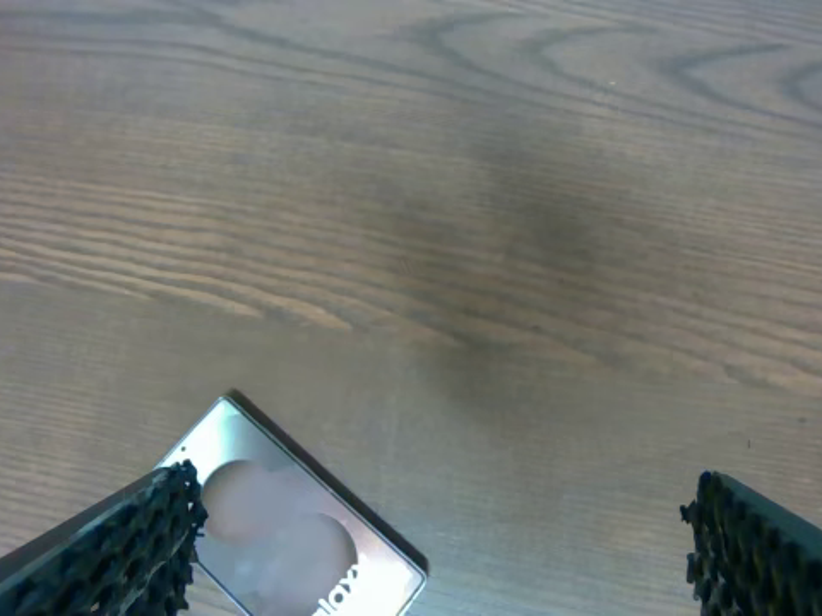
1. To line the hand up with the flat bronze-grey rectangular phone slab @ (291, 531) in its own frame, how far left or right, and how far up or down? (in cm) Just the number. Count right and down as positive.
[-9.4, 17.9]
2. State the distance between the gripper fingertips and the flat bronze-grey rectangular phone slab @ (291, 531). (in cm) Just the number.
25.4
